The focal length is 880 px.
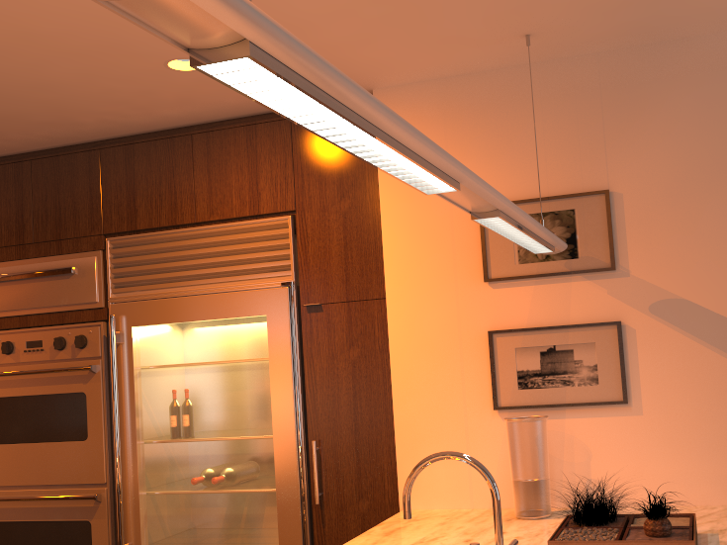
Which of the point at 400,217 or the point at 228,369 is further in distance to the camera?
the point at 228,369

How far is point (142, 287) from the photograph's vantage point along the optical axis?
3937 millimetres

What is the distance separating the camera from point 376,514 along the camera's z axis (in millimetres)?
3468

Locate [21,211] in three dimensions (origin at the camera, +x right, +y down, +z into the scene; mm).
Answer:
(-1592, -284, 4204)

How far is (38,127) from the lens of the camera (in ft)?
12.7

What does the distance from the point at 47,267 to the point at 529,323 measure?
2239mm

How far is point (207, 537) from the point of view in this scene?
3732 mm

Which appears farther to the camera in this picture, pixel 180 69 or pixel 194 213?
pixel 194 213

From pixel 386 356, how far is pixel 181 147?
1.32 metres

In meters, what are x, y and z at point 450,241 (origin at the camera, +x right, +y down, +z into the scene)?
(0.34, -0.12, 3.40)

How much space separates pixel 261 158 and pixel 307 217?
0.33 m

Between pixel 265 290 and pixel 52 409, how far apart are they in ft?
3.91

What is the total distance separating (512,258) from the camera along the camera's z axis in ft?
10.8

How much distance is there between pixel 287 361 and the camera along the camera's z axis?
3630 millimetres

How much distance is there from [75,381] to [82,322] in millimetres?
264

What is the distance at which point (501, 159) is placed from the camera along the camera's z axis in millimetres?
3355

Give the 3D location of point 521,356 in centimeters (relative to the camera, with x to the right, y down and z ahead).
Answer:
(59, 32, 325)

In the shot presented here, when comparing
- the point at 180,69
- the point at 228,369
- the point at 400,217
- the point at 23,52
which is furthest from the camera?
the point at 228,369

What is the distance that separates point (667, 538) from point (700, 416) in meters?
0.85

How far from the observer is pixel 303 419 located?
11.9 feet

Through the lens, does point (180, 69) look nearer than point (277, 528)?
Yes

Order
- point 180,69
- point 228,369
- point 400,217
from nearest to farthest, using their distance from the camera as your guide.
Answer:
point 180,69
point 400,217
point 228,369

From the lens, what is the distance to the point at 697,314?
3054 millimetres
